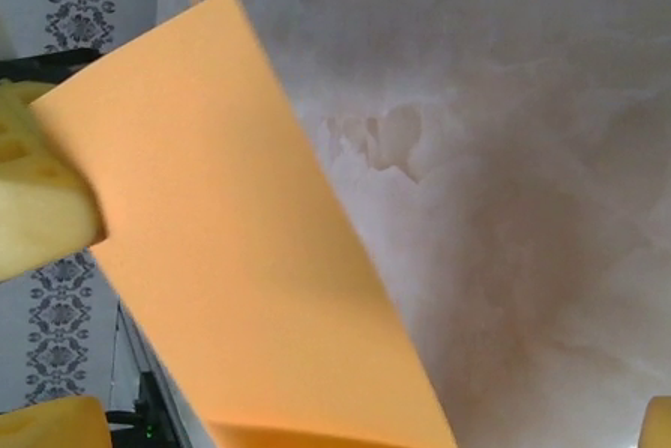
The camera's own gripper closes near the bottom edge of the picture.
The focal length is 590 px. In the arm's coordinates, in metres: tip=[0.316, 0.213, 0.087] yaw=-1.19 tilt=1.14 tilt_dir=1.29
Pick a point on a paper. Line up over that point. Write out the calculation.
Paper: at (237, 262)
Spot straight below the gripper: (665, 385)
Offset right in the image ≈ -0.037 m
Offset up in the image ≈ 0.028 m
Image right, in the arm's axes = (cos(yaw), sin(yaw)) = (cos(-1.19), sin(-1.19)) = (0.372, -0.928)
Image up, in the arm's axes = (-sin(yaw), cos(yaw)) = (0.928, 0.372)
Move = offset right · image right + offset up · image up = -0.037 · (0.372, -0.928) + 0.028 · (0.928, 0.372) = (0.012, 0.045) m
New position = tip + move = (0.316, 0.213) + (0.012, 0.045) = (0.328, 0.258) m
Length of the move = √(0.012² + 0.045²) = 0.047 m
Lined up before the move (within 0.02 m)? 0.047 ≥ 0.02, so no
